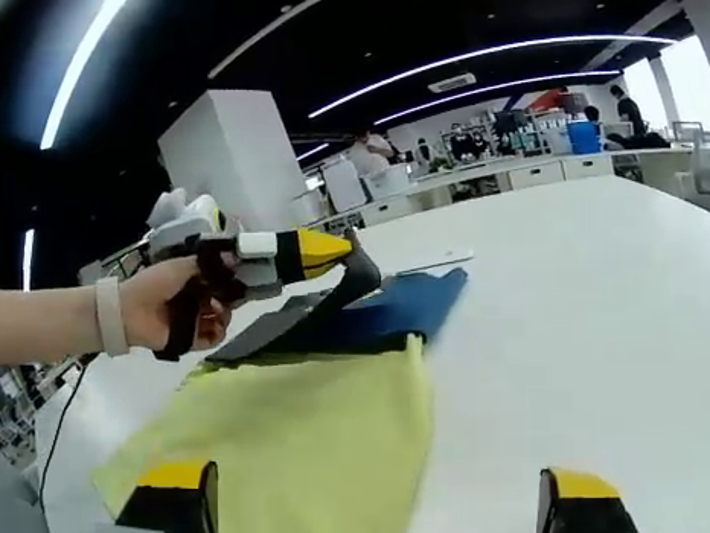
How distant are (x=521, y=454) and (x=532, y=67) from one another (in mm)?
6694

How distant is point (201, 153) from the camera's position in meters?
2.711

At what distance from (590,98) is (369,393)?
6883 mm

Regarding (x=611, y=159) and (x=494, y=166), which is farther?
(x=494, y=166)

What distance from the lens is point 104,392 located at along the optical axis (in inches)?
20.37

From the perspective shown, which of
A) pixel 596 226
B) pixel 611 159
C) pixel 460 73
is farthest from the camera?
pixel 460 73

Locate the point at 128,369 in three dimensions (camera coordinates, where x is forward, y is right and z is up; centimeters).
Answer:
(60.5, -55.0, -22.0)

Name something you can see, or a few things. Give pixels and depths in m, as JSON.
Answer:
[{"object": "garment", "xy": [372, 317], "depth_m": 0.336}, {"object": "tabletop", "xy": [631, 340], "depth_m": 0.154}, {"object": "yellow sheet", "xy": [313, 462], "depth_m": 0.169}]

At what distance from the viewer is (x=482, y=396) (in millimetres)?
174

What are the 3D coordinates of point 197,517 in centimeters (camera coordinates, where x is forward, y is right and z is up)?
(5.7, -4.3, -6.3)

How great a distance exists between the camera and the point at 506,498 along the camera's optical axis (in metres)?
0.102

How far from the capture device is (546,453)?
11.5cm

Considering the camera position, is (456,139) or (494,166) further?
(456,139)

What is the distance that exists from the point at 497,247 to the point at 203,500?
1.496ft

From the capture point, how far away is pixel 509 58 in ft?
13.985

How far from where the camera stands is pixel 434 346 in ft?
0.832

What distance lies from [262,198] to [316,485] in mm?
2868

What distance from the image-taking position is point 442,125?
5708 mm
